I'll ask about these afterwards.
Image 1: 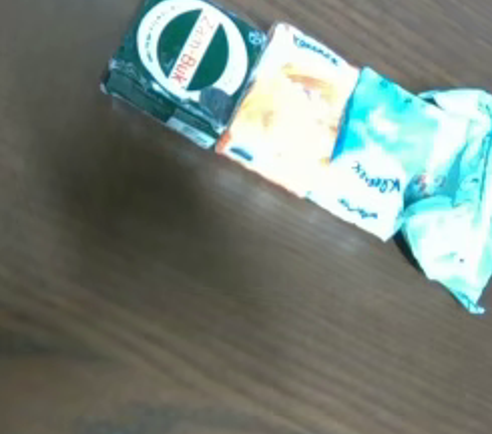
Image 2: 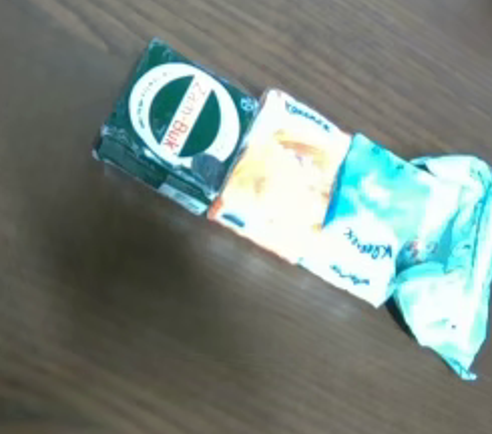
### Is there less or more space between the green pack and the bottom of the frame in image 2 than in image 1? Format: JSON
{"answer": "less"}

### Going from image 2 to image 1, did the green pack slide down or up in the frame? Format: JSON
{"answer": "up"}

